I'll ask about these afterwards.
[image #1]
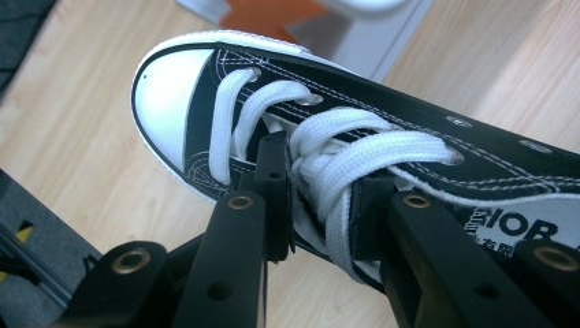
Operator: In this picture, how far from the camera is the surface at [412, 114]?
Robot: 10.6 cm
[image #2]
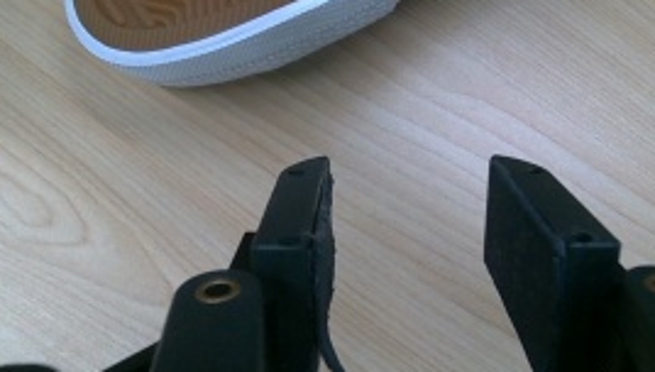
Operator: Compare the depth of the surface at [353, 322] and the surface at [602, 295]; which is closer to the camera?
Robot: the surface at [602, 295]
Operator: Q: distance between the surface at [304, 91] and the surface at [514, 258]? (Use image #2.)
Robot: 13.1 cm
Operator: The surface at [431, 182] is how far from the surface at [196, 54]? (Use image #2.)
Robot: 9.6 cm
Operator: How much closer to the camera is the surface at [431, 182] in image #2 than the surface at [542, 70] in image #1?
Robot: 6.6 cm
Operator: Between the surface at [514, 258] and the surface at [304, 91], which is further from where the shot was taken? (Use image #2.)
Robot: the surface at [304, 91]
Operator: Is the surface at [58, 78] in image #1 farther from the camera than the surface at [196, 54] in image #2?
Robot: yep
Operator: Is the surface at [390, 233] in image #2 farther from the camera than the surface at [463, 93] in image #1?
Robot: nope
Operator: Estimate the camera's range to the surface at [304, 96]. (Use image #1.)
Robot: 12.5 cm
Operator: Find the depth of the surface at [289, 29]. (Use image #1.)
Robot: 30.3 cm
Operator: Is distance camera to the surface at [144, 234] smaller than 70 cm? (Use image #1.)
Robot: yep
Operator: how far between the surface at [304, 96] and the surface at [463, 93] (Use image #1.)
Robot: 22.2 cm
